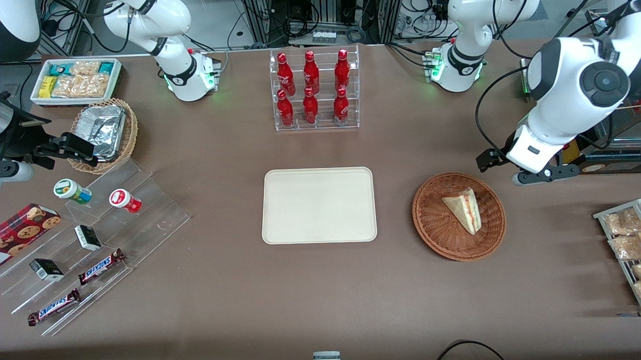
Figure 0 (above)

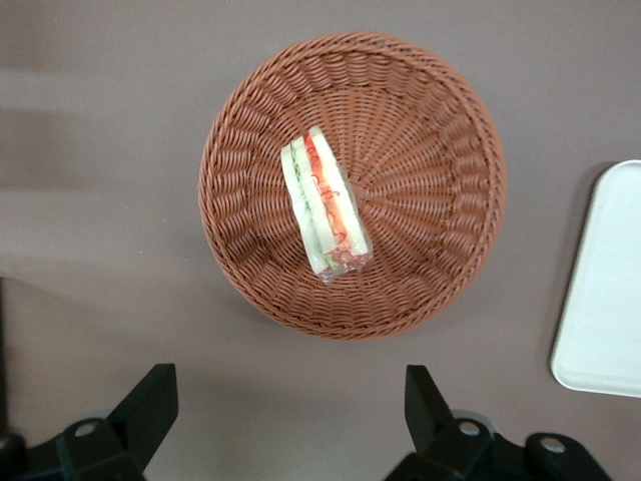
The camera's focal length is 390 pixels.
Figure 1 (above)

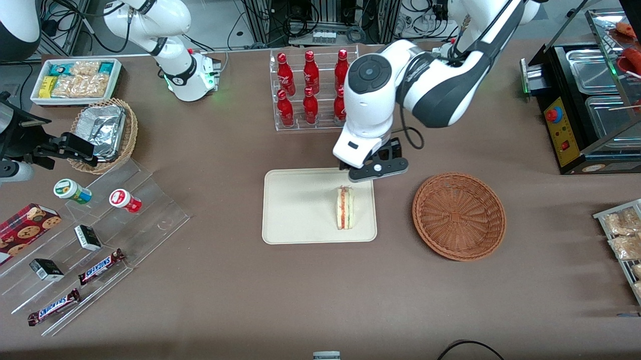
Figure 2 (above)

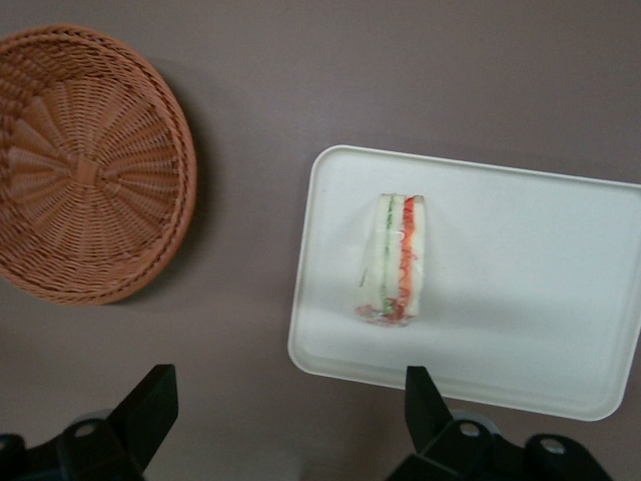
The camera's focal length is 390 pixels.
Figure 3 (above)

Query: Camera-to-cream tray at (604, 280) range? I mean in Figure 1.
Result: I'd say 0.432 meters.
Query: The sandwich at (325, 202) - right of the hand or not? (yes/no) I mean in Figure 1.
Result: Yes.
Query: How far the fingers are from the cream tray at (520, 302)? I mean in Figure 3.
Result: 0.358 meters away.
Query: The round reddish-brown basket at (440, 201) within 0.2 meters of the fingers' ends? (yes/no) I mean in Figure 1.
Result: No.
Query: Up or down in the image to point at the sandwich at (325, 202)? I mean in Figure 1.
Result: Shift up, then it points at the sandwich at (325, 202).
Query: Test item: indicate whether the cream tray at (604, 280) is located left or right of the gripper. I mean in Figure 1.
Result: right
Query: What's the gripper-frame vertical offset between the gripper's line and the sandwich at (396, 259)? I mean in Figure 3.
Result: Looks like 0.005 meters up.
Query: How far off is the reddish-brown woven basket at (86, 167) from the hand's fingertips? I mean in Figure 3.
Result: Looks like 0.410 meters.
